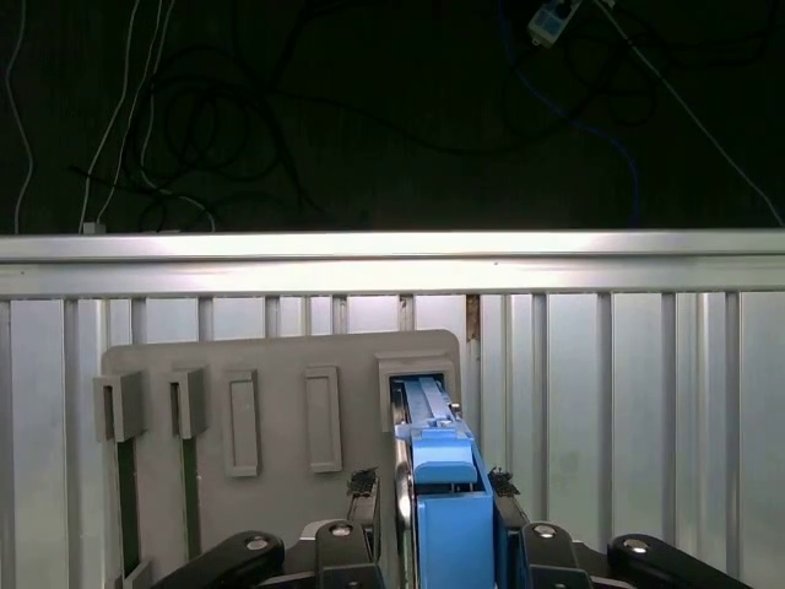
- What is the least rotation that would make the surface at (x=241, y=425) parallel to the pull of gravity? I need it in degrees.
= 87
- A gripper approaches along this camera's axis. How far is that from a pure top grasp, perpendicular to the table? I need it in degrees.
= 1
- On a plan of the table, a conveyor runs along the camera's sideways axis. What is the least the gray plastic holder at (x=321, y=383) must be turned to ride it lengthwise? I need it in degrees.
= 88
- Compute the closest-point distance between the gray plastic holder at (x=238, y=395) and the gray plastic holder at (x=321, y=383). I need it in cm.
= 2.7
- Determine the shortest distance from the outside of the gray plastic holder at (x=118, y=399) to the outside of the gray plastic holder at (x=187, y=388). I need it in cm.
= 2.0
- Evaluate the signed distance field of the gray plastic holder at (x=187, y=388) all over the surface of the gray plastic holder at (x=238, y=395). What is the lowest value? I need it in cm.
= 0.9
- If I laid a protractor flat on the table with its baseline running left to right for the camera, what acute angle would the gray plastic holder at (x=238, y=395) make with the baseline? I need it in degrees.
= 88
